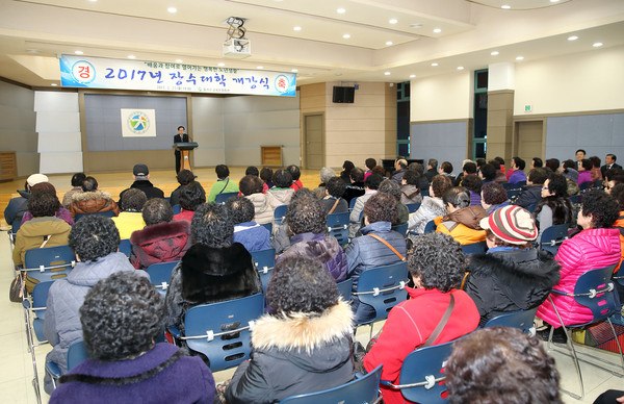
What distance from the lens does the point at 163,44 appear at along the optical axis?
29.9 ft

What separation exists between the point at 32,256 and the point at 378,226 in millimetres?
2632

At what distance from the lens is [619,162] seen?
32.9 feet

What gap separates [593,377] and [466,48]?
8933mm

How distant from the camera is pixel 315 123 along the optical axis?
15.2 metres

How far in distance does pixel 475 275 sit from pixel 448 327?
598 millimetres

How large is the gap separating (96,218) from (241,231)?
119 centimetres

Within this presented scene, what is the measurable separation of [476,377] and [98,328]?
101 centimetres

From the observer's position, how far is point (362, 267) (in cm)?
290

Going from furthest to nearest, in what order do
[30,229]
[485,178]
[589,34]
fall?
[589,34] → [485,178] → [30,229]

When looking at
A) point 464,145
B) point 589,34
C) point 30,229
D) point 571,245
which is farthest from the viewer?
point 464,145

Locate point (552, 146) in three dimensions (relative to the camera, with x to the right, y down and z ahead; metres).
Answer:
(6.45, -1.49, 11.23)

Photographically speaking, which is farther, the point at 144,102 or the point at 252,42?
the point at 144,102

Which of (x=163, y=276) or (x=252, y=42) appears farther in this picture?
(x=252, y=42)

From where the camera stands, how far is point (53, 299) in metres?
1.98

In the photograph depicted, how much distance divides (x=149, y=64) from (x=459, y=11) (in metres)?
6.85

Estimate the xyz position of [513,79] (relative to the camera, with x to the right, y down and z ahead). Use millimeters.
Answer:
(5638, -3424, 11742)

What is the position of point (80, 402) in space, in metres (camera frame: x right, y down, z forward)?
(-0.65, 0.56, 1.17)

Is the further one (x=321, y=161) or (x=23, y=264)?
(x=321, y=161)

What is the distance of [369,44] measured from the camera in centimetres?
1132

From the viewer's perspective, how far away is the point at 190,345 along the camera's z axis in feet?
7.45

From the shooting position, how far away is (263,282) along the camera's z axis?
3.31 meters

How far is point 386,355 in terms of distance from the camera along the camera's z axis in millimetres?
1777
